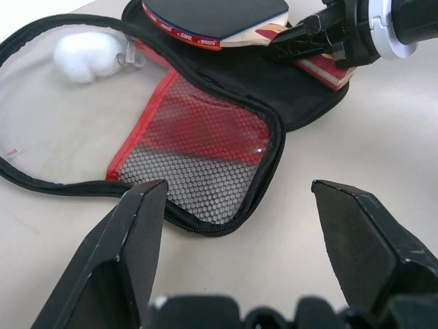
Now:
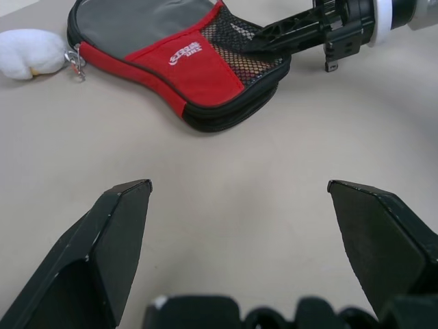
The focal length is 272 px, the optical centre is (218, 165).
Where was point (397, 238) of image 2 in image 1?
on the gripper
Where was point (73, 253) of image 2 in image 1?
on the gripper
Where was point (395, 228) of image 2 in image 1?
on the gripper
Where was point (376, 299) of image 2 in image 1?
on the gripper
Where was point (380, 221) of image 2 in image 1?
on the gripper
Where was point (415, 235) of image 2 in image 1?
on the gripper
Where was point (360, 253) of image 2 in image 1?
on the gripper
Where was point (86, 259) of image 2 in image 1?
on the gripper
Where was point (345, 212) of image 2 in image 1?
on the gripper
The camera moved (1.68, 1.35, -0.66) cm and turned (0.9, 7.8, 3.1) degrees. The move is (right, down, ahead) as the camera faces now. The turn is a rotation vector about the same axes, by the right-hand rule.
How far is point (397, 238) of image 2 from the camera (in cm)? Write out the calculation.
In image 1: it moves with the camera, so can't triangulate
Depth by eye ~ 6.6 cm
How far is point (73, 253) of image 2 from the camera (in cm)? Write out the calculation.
In image 1: it moves with the camera, so can't triangulate
Depth by eye ~ 5.9 cm
